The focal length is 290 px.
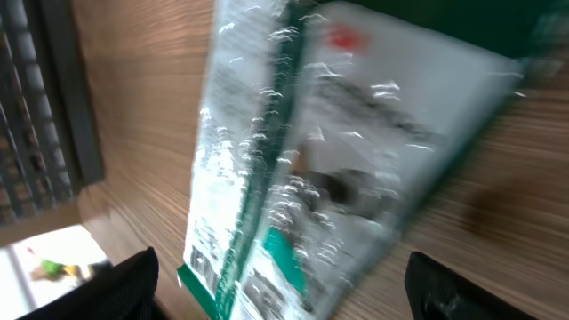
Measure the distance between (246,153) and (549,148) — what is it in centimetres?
13.7

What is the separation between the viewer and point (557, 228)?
0.273ft

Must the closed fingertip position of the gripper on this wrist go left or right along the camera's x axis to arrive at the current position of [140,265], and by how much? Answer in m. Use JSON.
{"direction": "left", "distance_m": 0.041}

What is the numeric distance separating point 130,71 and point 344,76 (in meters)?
0.233

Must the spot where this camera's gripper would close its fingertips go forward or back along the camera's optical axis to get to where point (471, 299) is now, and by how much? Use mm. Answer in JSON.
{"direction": "back", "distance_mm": 31}

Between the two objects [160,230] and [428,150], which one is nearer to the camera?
[428,150]

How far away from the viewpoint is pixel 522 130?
3.28 inches

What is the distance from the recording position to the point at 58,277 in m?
2.113

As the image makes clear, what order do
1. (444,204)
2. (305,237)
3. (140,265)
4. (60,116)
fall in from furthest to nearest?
(60,116), (305,237), (444,204), (140,265)

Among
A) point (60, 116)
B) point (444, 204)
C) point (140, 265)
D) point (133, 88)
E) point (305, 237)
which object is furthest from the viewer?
point (60, 116)

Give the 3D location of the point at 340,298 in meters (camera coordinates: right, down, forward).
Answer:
(0.032, 0.074, 0.153)

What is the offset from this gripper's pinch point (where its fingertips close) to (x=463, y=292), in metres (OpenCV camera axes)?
(0.042, -0.004, -0.029)

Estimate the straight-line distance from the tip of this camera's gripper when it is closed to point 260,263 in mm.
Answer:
111

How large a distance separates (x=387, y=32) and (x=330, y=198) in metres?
0.076

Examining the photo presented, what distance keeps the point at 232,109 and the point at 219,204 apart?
3.06 inches

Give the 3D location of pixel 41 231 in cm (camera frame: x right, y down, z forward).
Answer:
(-59.0, 17.7, 70.1)

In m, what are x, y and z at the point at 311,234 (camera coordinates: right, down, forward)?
(0.016, 0.040, 0.156)

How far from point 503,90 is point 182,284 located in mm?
339

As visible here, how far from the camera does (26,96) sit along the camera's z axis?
34.7cm

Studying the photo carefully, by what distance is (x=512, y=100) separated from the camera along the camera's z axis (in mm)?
83

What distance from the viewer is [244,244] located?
8.11 inches

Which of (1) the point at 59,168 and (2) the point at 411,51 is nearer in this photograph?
(2) the point at 411,51

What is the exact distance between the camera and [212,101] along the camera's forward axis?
18.8cm

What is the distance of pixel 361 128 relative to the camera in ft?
0.390

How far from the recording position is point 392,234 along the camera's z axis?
0.122 metres

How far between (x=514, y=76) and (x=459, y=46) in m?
0.017
